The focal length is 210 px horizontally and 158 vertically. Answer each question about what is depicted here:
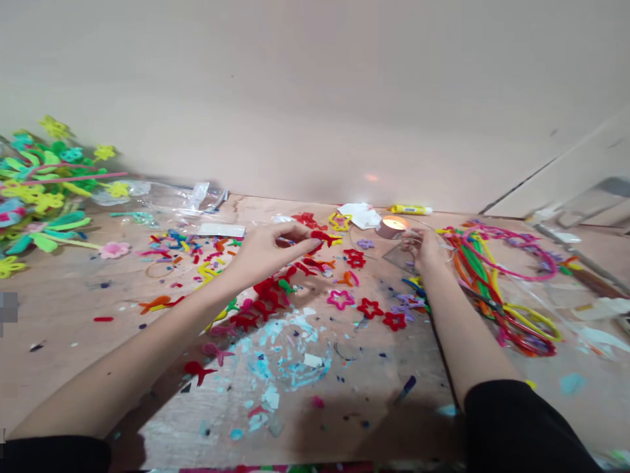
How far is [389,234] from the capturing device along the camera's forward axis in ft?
1.644

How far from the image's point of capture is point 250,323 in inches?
11.45

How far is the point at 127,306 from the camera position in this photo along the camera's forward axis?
0.940 ft

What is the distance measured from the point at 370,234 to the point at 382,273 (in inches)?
5.47

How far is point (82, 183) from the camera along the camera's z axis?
420mm

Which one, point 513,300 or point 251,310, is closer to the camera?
point 251,310

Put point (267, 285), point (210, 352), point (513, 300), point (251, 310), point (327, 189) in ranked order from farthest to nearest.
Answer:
point (327, 189) → point (513, 300) → point (267, 285) → point (251, 310) → point (210, 352)

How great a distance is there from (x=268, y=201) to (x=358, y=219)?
0.800 feet

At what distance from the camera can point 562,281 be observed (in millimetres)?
482

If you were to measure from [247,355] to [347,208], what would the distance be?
454 mm

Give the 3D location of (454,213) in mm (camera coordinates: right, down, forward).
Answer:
(414, -90, 654)

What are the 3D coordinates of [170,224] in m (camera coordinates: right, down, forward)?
(-0.297, -0.032, 0.413)

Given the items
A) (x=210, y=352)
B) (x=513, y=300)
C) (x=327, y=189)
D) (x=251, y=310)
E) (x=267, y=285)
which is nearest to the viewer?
(x=210, y=352)

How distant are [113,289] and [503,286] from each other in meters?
0.693

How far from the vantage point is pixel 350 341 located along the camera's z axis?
0.984 ft

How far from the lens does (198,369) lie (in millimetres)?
241

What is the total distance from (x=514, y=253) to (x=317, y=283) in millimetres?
529

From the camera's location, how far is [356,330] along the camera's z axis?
0.314 m

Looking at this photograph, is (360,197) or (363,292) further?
(360,197)

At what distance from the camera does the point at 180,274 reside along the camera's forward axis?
0.342 m

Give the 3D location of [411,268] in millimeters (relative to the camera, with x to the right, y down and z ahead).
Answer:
(195, 86, 437)

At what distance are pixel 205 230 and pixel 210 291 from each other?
279mm

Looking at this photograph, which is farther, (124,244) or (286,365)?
(124,244)
